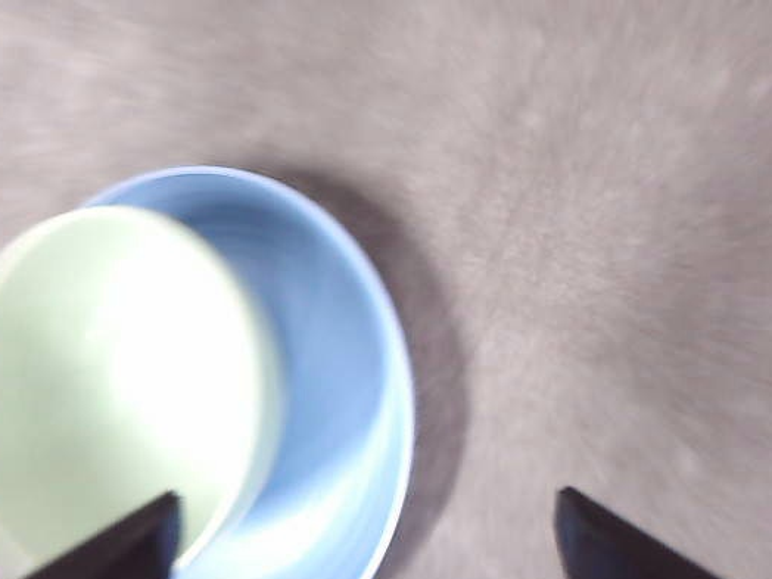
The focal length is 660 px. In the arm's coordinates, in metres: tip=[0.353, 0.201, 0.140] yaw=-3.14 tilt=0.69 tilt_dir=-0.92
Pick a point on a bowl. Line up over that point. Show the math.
Bowl: pixel (99, 376)
Where the gripper would land: (515, 489)
Gap right in the picture: about -0.158 m
Gap up in the picture: about 0.040 m
Picture right, in the arm's axes = (cos(yaw), sin(yaw)) = (cos(-3.14), sin(-3.14)) = (-1.000, -0.002)
Picture up, in the arm's axes = (-sin(yaw), cos(yaw)) = (0.002, -1.000)
Move = gap right * picture right + gap up * picture up = -0.158 * (-1.000, -0.002) + 0.040 * (0.002, -1.000) = (0.158, -0.040) m
New position = tip + move = (0.353, 0.201) + (0.158, -0.040) = (0.511, 0.161) m
Distance to move = sqrt(0.158^2 + (-0.040)^2) = 0.163 m
Already lined up (within 0.02 m)? 0.163 >= 0.02, so no
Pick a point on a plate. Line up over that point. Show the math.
Plate: pixel (335, 442)
Where the gripper would land: (515, 489)
Gap right in the picture: about -0.062 m
Gap up in the picture: about 0.015 m
Picture right, in the arm's axes = (cos(yaw), sin(yaw)) = (cos(-3.14), sin(-3.14)) = (-1.000, -0.002)
Picture up, in the arm's axes = (-sin(yaw), cos(yaw)) = (0.002, -1.000)
Move = gap right * picture right + gap up * picture up = -0.062 * (-1.000, -0.002) + 0.015 * (0.002, -1.000) = (0.062, -0.015) m
New position = tip + move = (0.353, 0.201) + (0.062, -0.015) = (0.415, 0.186) m
Distance to move = sqrt(0.062^2 + (-0.015)^2) = 0.064 m
Already lined up (within 0.02 m)? 0.064 >= 0.02, so no
